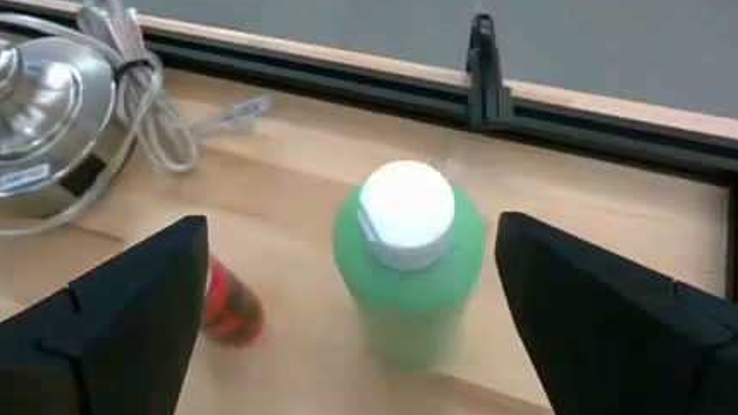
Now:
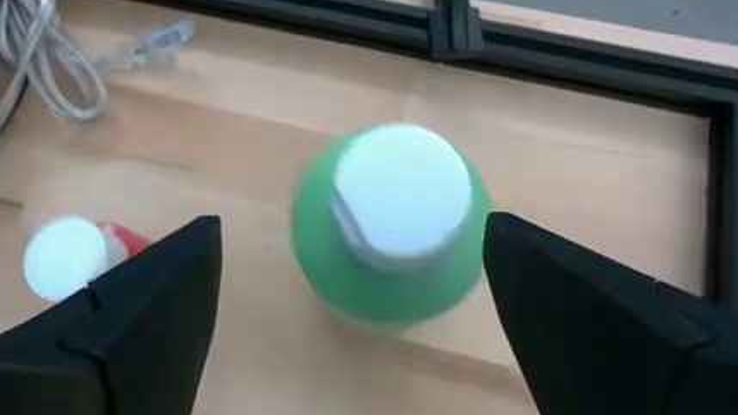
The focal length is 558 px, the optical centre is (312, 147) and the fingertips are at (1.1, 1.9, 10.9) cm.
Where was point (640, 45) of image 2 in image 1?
[661, 121]
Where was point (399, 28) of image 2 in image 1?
[442, 103]
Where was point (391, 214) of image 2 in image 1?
[398, 218]
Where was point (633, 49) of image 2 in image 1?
[653, 123]
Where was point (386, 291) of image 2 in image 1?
[400, 284]
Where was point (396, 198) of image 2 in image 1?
[403, 207]
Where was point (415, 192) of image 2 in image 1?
[416, 203]
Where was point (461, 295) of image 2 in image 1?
[465, 293]
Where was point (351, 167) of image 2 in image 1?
[372, 186]
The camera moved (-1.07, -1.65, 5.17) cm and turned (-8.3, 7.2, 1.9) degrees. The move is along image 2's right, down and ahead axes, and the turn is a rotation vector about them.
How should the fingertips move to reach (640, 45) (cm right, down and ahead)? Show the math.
In image 1: (661, 121)
Lens distortion: small
With the camera's turn undone = (661, 121) rotated by (8.3, -7.2, -1.9) degrees = (573, 33)
Parallax in x = 573 − 640 = -67 px
Pixels from centre = 573 − 312 = 261 px
Depth = (focal length × move right − pixels from centre × move ahead) / parallax = (558 × (-1.07) − 261 × 5.17) / (-67) = (-597.06 − 1349.37) / (-67) = -1946.43 / (-67) = 29.1 cm
Right of the camera ≈ 17.3 cm
Down from the camera ≈ -5.4 cm
From the fingertips = (right, down, depth) − fingertips = (17.3, -5.4, 29.1) − (1.1, 1.9, 10.9) = (16.2, -7.3, 18.2) cm
If I closed now, would that point be between the fingertips? no
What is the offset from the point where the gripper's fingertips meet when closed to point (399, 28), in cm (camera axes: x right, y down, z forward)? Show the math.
In image 1: (442, 103)
Lens distortion: small
With the camera's turn undone = (442, 103) rotated by (8.3, -7.2, -1.9) degrees = (369, 19)
Parallax in x = 369 − 399 = -30 px
Pixels from centre = 369 − 312 = 57 px
Depth = (focal length × move right − pixels from centre × move ahead) / parallax = (558 × (-1.07) − 57 × 5.17) / (-30) = (-597.06 − 294.69) / (-30) = -891.75 / (-30) = 29.7 cm
Right of the camera = (x − centre x) × depth / focal length = (399 − 312) × 29.7 / 558 = 4.6 cm
Down from the camera = (y − centre y) × depth / focal length = (28 − 147) × 29.7 / 558 = -6.3 cm
From the fingertips = (right, down, depth) − fingertips = (4.6, -6.3, 29.7) − (1.1, 1.9, 10.9) = (3.5, -8.2, 18.8) cm
If I closed now, would that point be between the fingertips? no
